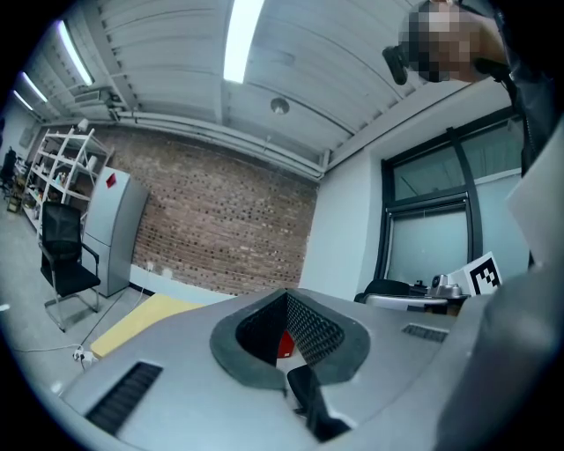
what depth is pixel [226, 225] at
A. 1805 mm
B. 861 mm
A
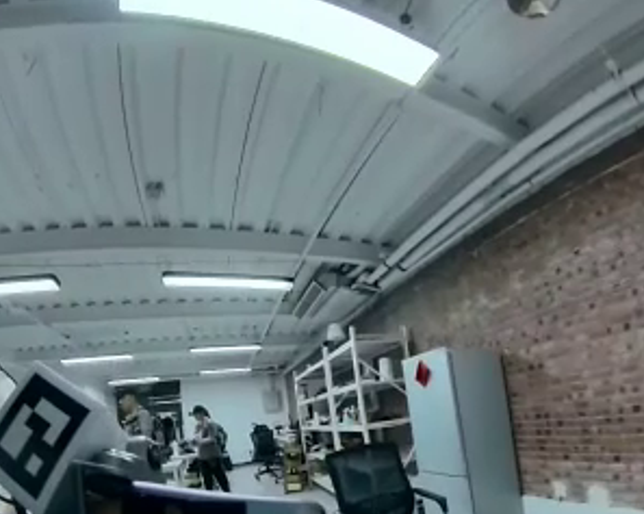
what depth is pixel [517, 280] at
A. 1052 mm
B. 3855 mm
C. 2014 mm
C
